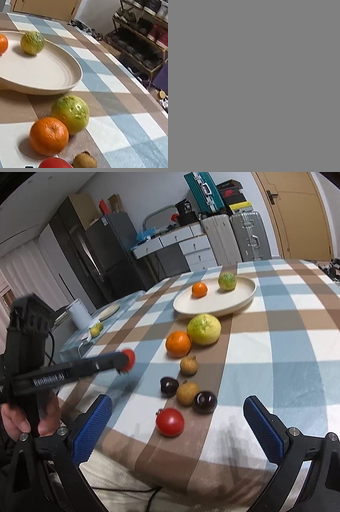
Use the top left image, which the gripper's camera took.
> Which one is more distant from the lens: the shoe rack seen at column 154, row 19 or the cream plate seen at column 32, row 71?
the shoe rack
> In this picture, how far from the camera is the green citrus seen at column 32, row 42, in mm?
roughly 356 mm
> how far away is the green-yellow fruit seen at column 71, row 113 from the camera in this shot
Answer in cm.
roughly 22.1 cm
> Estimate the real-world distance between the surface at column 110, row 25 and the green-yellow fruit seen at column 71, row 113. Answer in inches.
roughly 88.6 in
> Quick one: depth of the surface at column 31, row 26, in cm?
roughly 54.7 cm
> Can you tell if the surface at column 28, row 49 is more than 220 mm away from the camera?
yes
